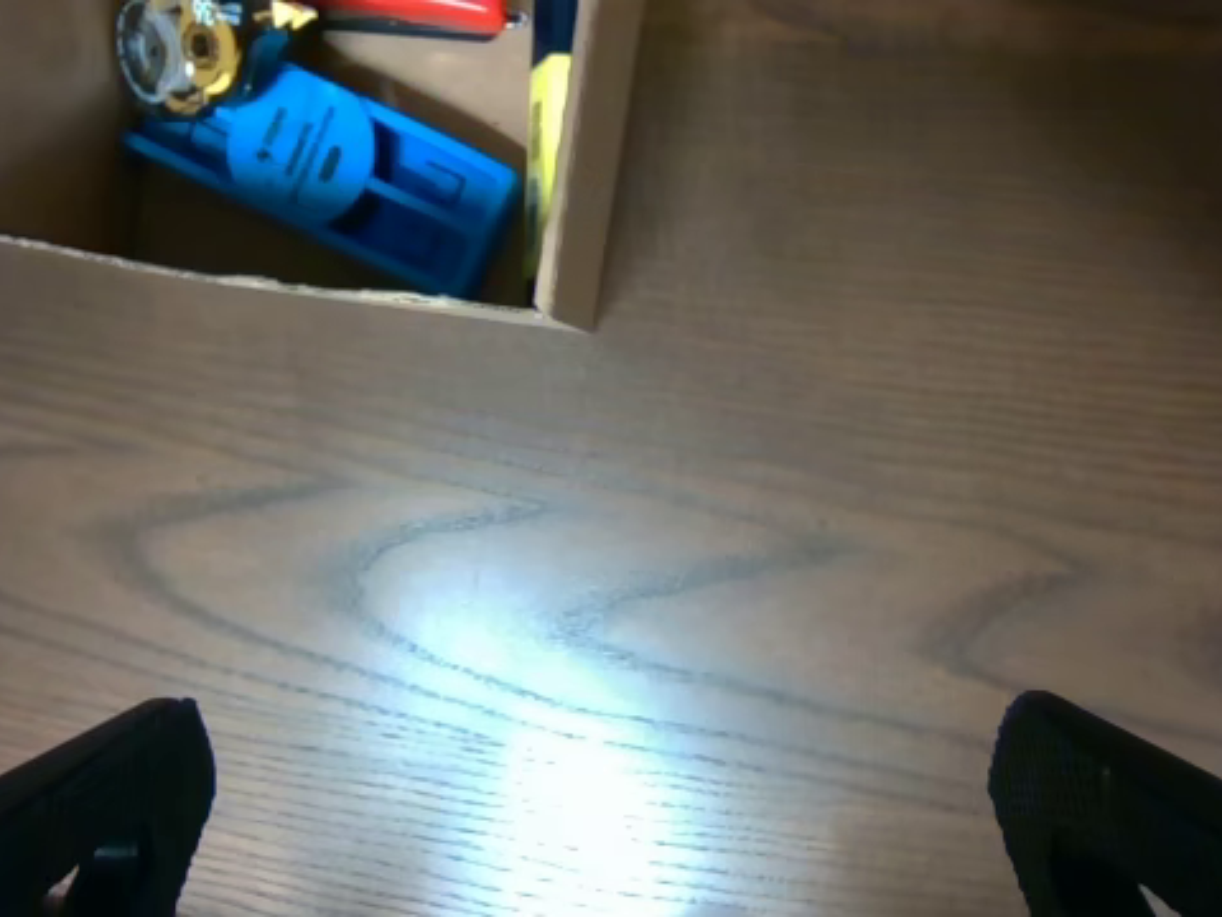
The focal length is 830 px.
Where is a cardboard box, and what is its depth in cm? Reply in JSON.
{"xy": [19, 174], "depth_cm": 26.4}
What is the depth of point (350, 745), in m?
0.339
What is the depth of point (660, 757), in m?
0.325
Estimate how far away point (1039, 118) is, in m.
0.288
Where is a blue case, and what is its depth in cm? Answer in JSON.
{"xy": [306, 151], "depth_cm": 28.6}
